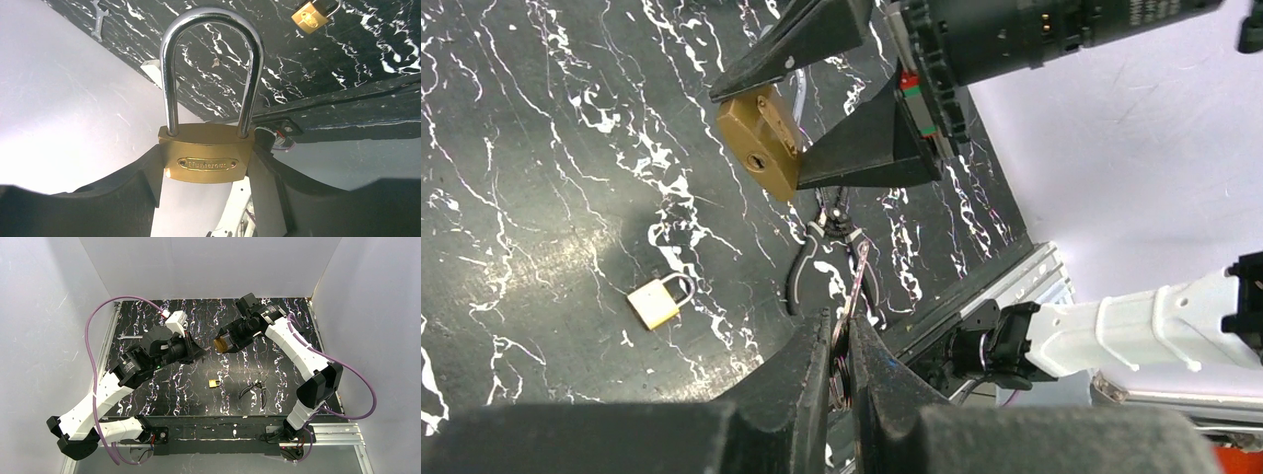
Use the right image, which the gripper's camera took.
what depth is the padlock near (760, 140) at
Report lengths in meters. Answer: 0.219m
